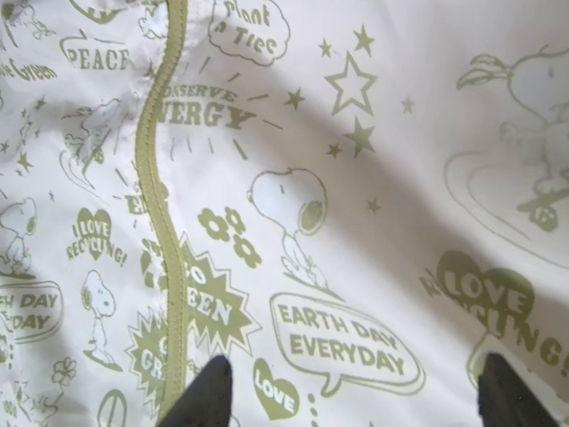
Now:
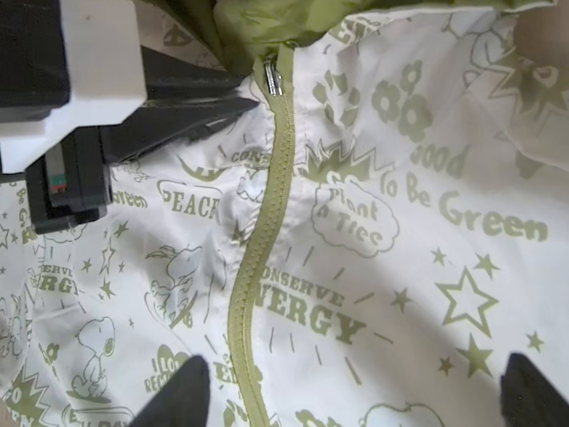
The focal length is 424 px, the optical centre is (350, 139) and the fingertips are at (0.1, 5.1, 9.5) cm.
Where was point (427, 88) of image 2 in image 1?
out of view
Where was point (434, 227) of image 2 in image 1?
[314, 8]
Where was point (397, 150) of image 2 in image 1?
out of view
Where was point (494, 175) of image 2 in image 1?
out of view
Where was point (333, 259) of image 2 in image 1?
[229, 66]
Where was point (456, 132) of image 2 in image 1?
out of view
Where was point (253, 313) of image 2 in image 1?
[157, 129]
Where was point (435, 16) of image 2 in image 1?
out of view
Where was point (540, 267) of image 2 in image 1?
[406, 22]
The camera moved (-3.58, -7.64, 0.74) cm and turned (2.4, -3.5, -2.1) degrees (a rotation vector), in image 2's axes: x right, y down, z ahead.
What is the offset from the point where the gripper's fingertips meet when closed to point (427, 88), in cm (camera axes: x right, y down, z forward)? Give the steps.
Same point in image 1: out of view, so can't triangulate
Estimated depth ~ 17.1 cm
Right of the camera ~ 3.1 cm
Down from the camera ~ -1.9 cm
From the fingertips = (right, down, depth) - fingertips = (3.1, -1.9, 17.1) - (0.1, 5.1, 9.5) = (3.0, -7.0, 7.6) cm
Would the fingertips close on that exact spot? no
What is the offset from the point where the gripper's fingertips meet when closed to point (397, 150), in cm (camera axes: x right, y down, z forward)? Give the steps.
Same point in image 1: out of view, so can't triangulate
Estimated depth ~ 17.3 cm
Right of the camera = (x - centre x) * depth / focal length = (397 - 350) * 17.3 / 424 = 1.9 cm
Down from the camera = (y - centre y) * depth / focal length = (150 - 139) * 17.3 / 424 = 0.4 cm
From the fingertips = (right, down, depth) - fingertips = (1.9, 0.4, 17.3) - (0.1, 5.1, 9.5) = (1.8, -4.7, 7.8) cm
Would the fingertips close on that exact spot? no
